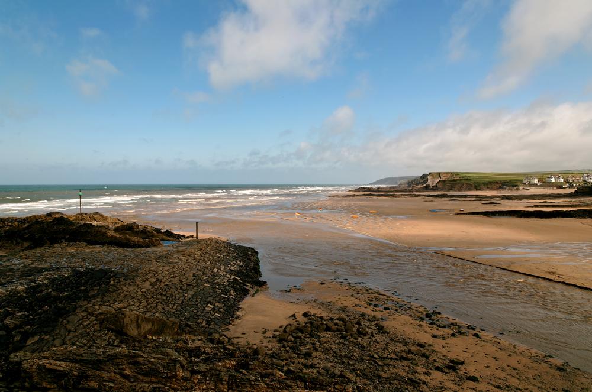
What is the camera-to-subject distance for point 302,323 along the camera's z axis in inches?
260

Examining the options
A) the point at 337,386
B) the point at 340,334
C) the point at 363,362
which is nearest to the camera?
the point at 337,386

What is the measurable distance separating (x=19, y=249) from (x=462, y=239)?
2188 cm

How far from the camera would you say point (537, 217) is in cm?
2484

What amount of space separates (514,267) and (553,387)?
7902 mm

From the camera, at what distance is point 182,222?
81.6 ft

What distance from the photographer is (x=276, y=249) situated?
1479 centimetres

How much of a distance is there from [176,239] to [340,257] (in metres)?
9.23

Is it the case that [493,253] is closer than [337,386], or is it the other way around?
[337,386]

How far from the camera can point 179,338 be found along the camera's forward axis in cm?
564

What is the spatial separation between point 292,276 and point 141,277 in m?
5.02

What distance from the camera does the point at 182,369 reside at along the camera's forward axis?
414 centimetres

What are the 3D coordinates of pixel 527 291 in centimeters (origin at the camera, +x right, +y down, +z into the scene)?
(719, 297, 880)

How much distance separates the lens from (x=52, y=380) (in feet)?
12.7

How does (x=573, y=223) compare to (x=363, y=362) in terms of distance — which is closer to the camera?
(x=363, y=362)

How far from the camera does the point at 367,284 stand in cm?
955

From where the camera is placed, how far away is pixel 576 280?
952 centimetres

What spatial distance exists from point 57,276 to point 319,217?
22439 millimetres

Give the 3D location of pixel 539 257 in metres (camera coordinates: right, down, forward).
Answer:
(10.72, 2.71, 12.48)

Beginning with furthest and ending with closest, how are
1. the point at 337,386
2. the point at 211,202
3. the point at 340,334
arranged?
the point at 211,202 > the point at 340,334 > the point at 337,386

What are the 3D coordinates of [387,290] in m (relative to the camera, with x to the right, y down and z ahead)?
(2.92, 3.02, 9.05)

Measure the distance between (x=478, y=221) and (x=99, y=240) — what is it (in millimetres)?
26581

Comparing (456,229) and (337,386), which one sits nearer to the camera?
(337,386)
